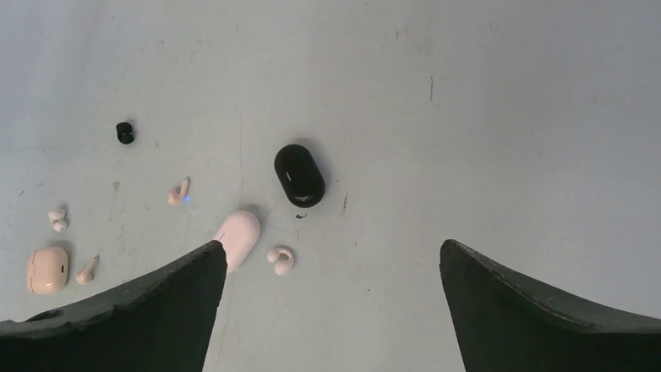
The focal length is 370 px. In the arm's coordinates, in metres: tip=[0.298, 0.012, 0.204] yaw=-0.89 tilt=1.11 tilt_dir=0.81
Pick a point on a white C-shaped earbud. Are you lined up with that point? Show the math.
White C-shaped earbud: pixel (283, 264)
Spot straight below the gripper: (388, 266)
Error right in the image ≈ -0.099 m
Error up in the image ≈ 0.003 m
Image right, in the arm's axes = (cos(yaw), sin(yaw)) = (cos(-0.89), sin(-0.89)) = (0.629, -0.777)
Image up, in the arm's axes = (-sin(yaw), cos(yaw)) = (0.777, 0.629)
Move = error right * image right + error up * image up = -0.099 * (0.629, -0.777) + 0.003 * (0.777, 0.629) = (-0.060, 0.079) m
Goal = tip + move = (0.298, 0.012) + (-0.060, 0.079) = (0.238, 0.091) m
Length of the move = sqrt((-0.060)^2 + 0.079^2) = 0.099 m
Lined up (within 0.02 m)? 0.099 >= 0.02, so no
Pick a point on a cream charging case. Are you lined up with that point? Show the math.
Cream charging case: pixel (238, 232)
Spot straight below the gripper: (388, 266)
Error right in the image ≈ -0.141 m
Error up in the image ≈ 0.033 m
Image right, in the arm's axes = (cos(yaw), sin(yaw)) = (cos(-0.89), sin(-0.89)) = (0.629, -0.777)
Image up, in the arm's axes = (-sin(yaw), cos(yaw)) = (0.777, 0.629)
Move = error right * image right + error up * image up = -0.141 * (0.629, -0.777) + 0.033 * (0.777, 0.629) = (-0.063, 0.130) m
Goal = tip + move = (0.298, 0.012) + (-0.063, 0.130) = (0.235, 0.142) m
Length of the move = sqrt((-0.063)^2 + 0.130^2) = 0.144 m
Lined up (within 0.02 m)? 0.144 >= 0.02, so no
